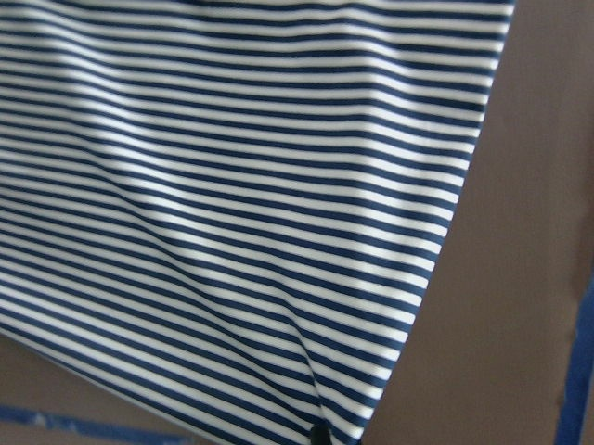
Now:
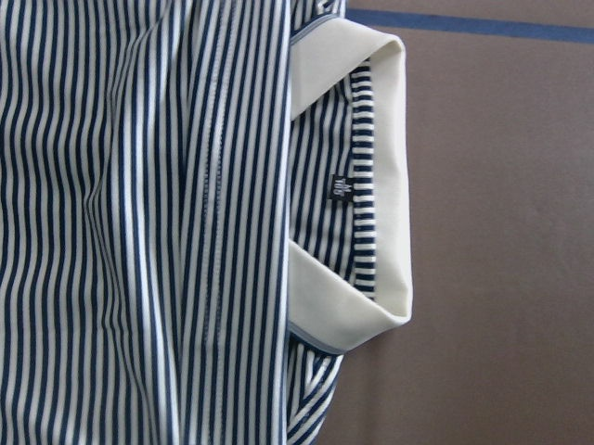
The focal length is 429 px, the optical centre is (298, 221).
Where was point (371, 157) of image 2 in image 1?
out of view
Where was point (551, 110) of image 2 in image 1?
out of view
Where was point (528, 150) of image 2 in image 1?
out of view
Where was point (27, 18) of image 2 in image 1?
out of view
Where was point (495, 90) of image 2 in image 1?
out of view
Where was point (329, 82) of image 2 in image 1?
out of view
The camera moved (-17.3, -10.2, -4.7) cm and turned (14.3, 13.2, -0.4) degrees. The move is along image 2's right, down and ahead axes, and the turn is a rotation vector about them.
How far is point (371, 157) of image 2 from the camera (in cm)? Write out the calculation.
Same point in image 1: out of view, so can't triangulate
Depth by eye ≈ 23.6 cm
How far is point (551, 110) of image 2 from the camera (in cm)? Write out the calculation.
Same point in image 1: out of view, so can't triangulate
Depth by eye ≈ 25.8 cm
